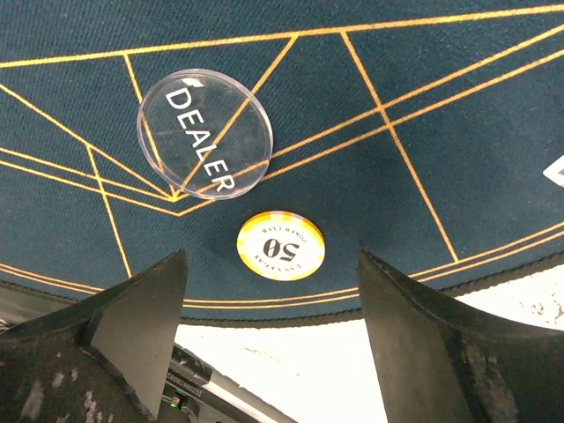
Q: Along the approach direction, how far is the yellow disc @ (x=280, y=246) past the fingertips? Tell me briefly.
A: The yellow disc @ (x=280, y=246): 0.9 centimetres.
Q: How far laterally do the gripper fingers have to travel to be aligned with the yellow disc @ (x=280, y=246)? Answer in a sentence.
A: That's 0.4 centimetres right.
